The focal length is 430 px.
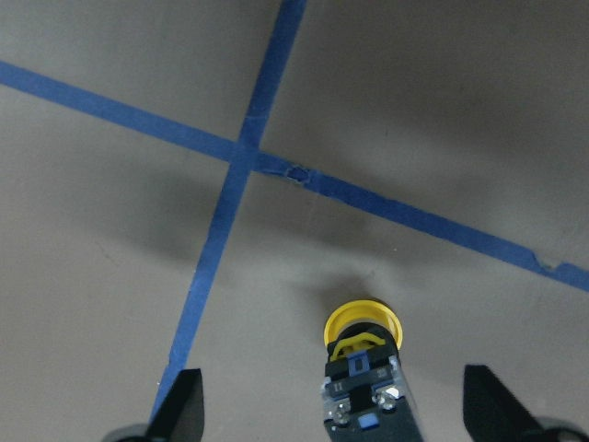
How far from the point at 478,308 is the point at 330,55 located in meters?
0.140

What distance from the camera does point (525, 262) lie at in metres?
0.205

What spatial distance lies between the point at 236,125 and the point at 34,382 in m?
0.182

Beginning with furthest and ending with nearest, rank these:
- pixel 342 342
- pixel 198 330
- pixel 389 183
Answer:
pixel 198 330 → pixel 389 183 → pixel 342 342

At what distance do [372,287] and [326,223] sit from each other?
0.040 metres

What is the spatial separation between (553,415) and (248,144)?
0.213 meters

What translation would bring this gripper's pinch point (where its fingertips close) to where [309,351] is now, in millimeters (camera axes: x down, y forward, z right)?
(10, 62, -6)

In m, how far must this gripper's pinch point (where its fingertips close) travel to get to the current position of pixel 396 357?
0.026

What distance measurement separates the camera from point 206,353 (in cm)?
22.6

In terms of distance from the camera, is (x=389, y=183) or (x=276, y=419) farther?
(x=276, y=419)

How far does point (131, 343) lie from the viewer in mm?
226

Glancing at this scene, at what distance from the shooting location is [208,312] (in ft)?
0.720

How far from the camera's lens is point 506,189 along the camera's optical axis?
19.6 centimetres

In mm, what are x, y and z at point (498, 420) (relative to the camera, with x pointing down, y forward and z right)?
(55, 119, 56)

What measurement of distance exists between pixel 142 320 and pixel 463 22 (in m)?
0.207

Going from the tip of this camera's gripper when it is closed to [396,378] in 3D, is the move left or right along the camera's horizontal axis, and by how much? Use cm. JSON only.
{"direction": "right", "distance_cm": 2.3}

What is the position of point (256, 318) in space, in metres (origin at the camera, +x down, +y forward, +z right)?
(0.049, 0.219, -0.021)

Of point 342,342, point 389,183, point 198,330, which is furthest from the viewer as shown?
point 198,330

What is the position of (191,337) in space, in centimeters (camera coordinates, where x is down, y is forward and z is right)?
(6.0, 22.4, -5.5)

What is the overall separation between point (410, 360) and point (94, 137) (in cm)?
19.1

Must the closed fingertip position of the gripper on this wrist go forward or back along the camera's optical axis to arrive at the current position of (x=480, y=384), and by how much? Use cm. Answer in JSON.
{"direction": "back", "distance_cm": 3.0}

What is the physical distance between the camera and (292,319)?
0.717 ft

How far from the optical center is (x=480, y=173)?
0.195 m

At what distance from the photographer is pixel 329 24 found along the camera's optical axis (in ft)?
0.598

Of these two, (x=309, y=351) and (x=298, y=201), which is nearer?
(x=298, y=201)

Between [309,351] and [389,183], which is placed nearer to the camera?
[389,183]

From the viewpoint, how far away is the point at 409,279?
210 millimetres
